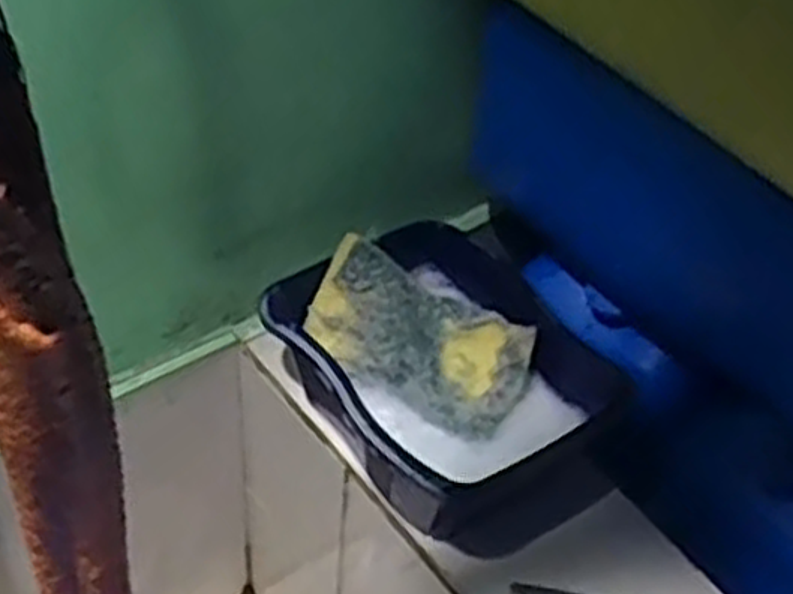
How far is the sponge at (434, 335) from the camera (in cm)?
69.3
